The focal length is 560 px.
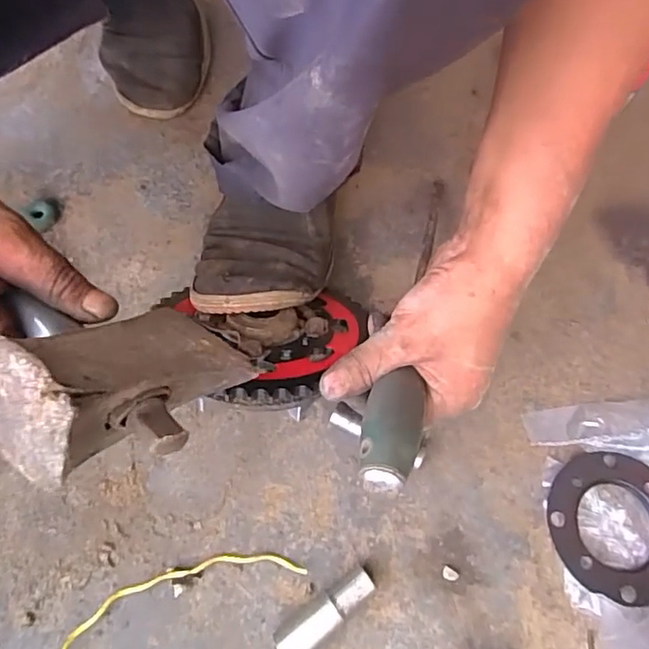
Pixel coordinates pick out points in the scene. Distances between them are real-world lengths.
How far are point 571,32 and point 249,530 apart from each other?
38.8 cm

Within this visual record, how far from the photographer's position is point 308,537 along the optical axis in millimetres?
431

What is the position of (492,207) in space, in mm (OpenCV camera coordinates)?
(97, -68, 318)

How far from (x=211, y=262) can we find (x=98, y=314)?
12.0cm

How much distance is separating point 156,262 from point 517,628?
401 millimetres

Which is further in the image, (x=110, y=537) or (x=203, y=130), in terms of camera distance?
(x=203, y=130)

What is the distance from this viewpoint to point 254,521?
1.422ft

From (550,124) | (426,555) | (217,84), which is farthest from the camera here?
(217,84)

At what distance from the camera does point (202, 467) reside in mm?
444

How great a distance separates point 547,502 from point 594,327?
0.503 feet

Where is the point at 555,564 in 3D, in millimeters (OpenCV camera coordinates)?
(170, 175, 423)

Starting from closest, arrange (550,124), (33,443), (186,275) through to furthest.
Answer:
(33,443) < (550,124) < (186,275)

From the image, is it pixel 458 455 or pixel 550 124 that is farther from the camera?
pixel 458 455

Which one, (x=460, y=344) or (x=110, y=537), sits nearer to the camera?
(x=460, y=344)

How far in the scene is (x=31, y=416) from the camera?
0.733ft

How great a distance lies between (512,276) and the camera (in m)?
0.312

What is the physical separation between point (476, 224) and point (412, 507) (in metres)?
0.226

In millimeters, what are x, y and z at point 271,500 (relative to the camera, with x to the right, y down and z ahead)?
(-40, 133, 437)

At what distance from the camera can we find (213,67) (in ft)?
1.784

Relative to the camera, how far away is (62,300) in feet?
0.916

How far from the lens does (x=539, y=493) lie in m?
0.435

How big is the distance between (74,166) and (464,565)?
476mm

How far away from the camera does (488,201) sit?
0.322 m
